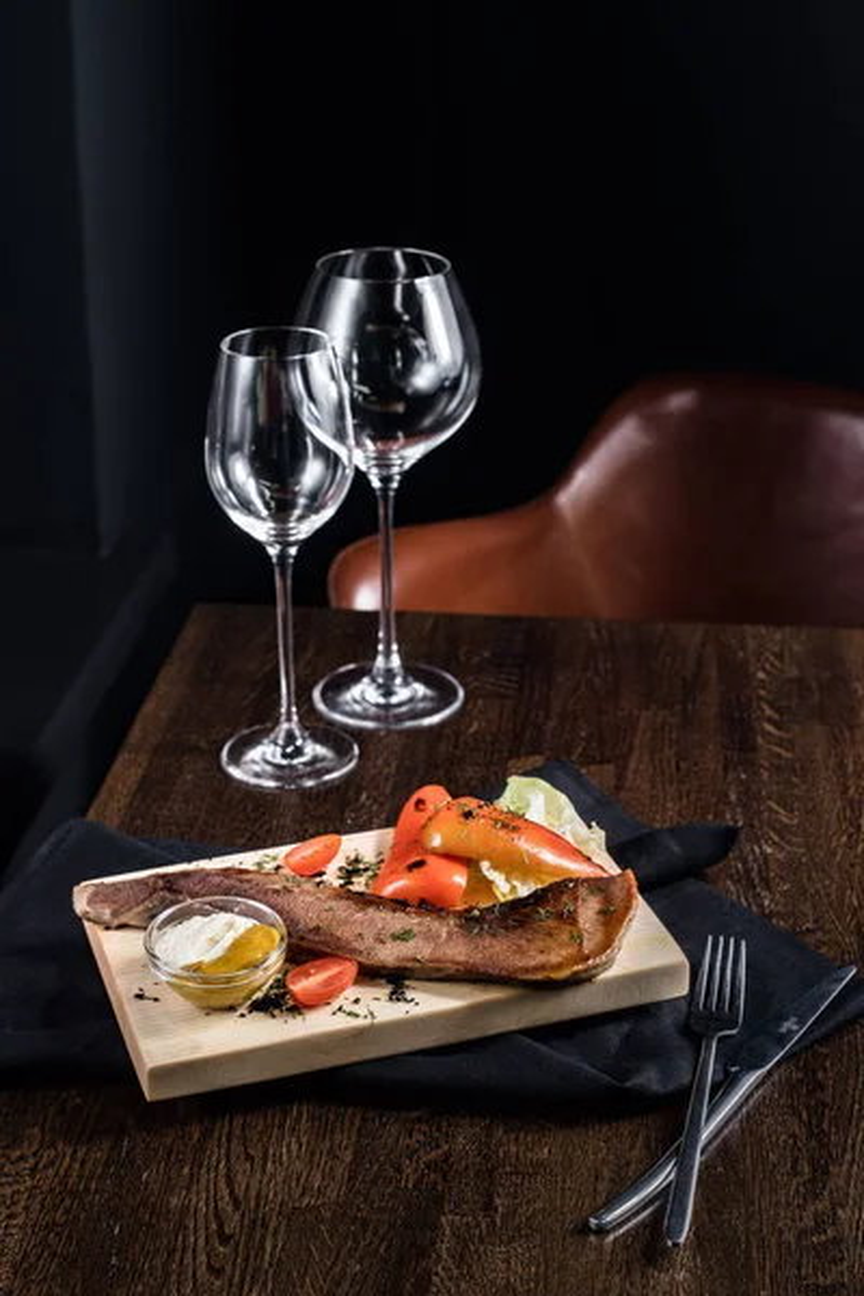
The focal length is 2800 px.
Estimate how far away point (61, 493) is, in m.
1.812
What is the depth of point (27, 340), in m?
1.735
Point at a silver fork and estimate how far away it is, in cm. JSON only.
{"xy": [709, 1024], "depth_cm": 104.1}
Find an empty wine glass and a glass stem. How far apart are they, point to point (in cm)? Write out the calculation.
Empty wine glass: at (394, 430), depth ≈ 131.9 cm
Glass stem: at (387, 612), depth ≈ 137.5 cm
Gap across the image ≈ 8.5 cm
Depth gap = 137.5 − 131.9 = 5.6 cm
Total distance = √(gap across the image² + depth gap²) = √(8.5² + 5.6²) = 10.2 cm
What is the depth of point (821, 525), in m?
1.774
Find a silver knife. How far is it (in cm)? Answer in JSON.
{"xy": [729, 1094], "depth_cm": 101.1}
